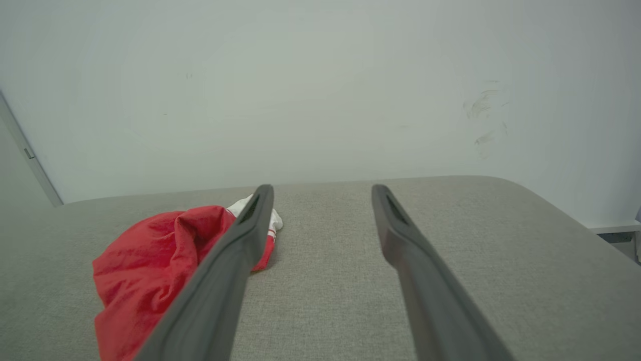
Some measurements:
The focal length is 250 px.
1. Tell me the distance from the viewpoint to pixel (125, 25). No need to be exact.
The camera is 60cm from pixel (125, 25).
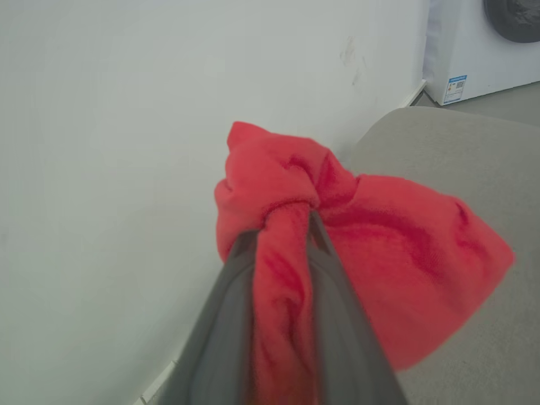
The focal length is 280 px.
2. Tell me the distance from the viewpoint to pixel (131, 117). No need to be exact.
The camera is 38cm from pixel (131, 117).
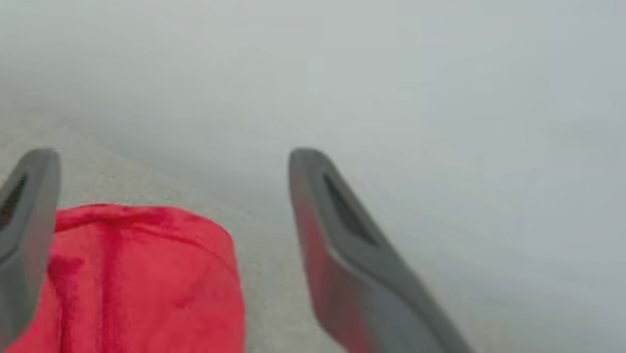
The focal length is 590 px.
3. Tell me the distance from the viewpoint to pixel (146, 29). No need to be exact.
The camera is 49cm from pixel (146, 29).
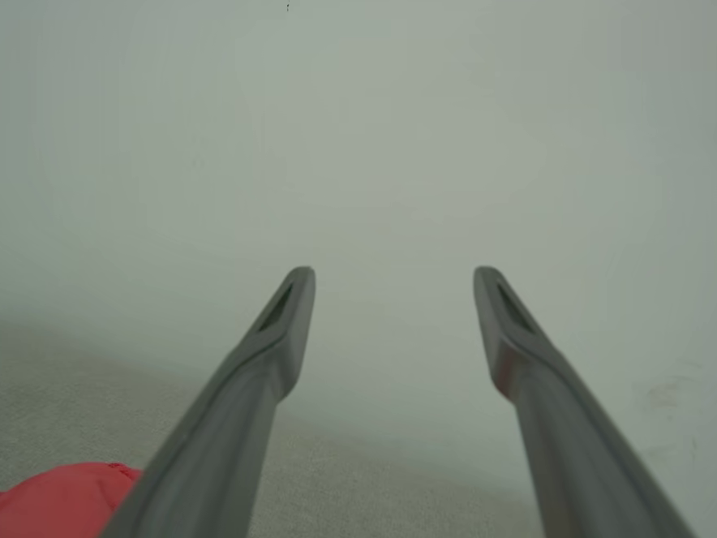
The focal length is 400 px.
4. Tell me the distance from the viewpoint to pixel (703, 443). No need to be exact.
The camera is 53cm from pixel (703, 443).
